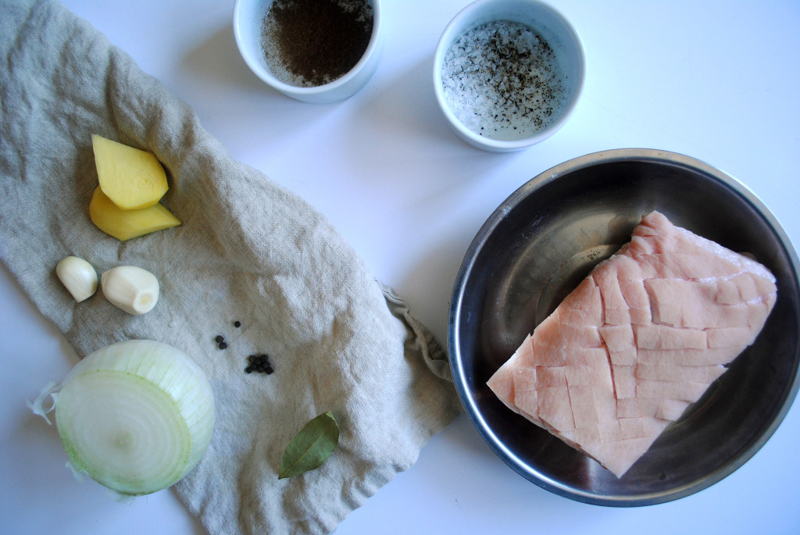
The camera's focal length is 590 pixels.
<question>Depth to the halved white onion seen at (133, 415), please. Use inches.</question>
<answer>Somewhere near 11.1 in.</answer>
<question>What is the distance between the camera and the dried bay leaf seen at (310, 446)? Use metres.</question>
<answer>Depth: 0.296 m.</answer>
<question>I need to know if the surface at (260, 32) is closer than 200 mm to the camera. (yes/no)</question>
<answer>no</answer>
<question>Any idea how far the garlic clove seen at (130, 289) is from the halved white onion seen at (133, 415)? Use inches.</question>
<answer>Approximately 2.5 in.</answer>
